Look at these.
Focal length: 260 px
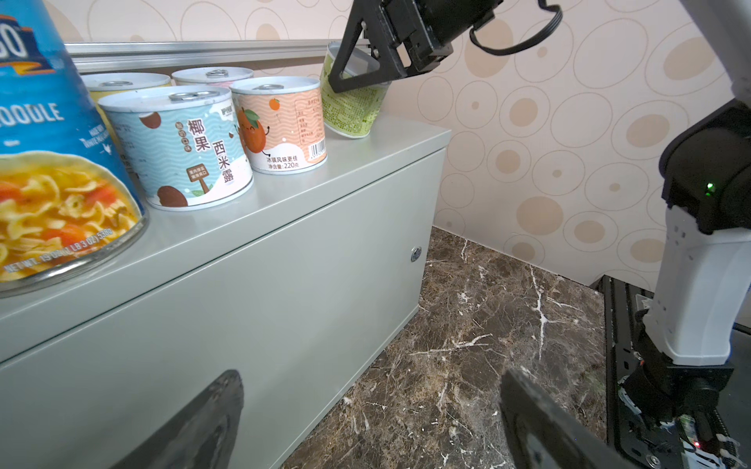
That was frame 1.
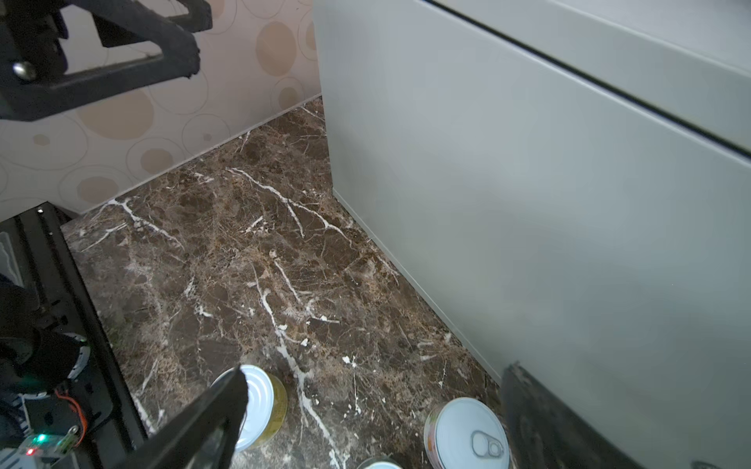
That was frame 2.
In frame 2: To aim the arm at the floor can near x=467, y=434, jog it 0.098m right and 0.212m down.
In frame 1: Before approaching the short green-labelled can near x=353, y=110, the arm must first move 0.016m left and 0.074m up.
